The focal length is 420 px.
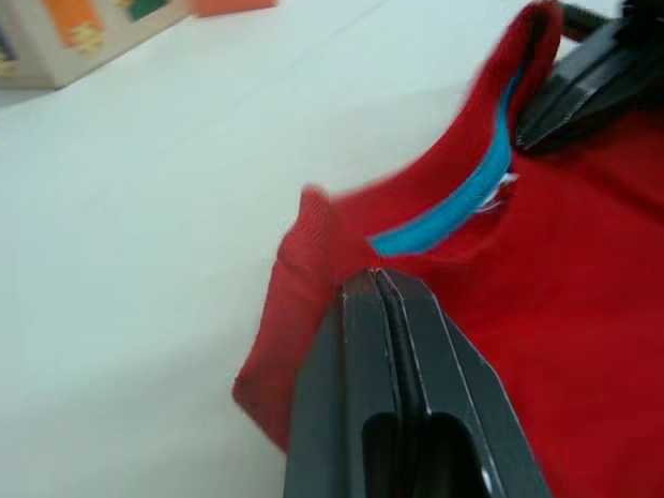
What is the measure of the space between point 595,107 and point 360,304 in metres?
0.15

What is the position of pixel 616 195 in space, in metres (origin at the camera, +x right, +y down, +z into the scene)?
(0.107, -0.020, 0.158)

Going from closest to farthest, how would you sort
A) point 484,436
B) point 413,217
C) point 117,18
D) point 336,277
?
point 484,436
point 336,277
point 413,217
point 117,18

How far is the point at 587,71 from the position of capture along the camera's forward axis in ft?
0.58

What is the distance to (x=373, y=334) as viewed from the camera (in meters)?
0.07

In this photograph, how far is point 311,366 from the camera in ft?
0.22

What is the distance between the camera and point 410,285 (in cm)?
8.0

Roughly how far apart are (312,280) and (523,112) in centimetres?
13.2

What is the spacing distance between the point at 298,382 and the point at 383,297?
0.075ft

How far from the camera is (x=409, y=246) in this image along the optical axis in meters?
0.13

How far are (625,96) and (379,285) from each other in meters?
0.16

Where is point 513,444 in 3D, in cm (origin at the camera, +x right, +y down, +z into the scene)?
(2.4, 2.6, 5.5)

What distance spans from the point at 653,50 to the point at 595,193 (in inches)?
3.01

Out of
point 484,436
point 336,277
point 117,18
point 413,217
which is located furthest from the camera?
point 117,18

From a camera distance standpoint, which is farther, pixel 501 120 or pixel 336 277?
pixel 501 120

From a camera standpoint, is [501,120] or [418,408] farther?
[501,120]

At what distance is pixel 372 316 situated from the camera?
0.07 m

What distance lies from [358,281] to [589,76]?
0.528 feet

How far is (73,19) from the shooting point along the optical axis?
0.39 meters

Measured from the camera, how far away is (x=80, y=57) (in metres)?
0.42

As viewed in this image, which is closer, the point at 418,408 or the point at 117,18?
the point at 418,408

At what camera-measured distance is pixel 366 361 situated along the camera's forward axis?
0.06m

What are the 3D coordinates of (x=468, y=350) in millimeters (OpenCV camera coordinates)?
(22, 16, 67)
